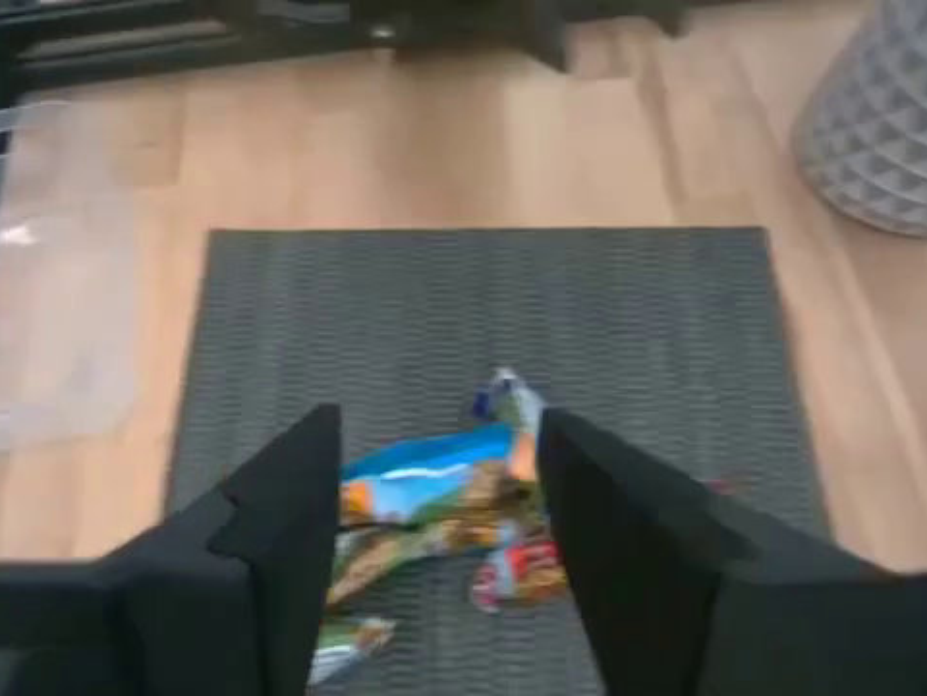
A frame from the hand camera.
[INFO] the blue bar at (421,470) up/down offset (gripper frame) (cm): 11.3 down
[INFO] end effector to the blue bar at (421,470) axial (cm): 17.6
